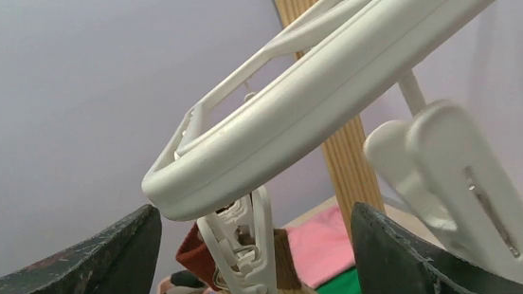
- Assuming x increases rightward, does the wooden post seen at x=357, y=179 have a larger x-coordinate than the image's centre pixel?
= yes
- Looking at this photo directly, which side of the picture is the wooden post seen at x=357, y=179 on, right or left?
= right
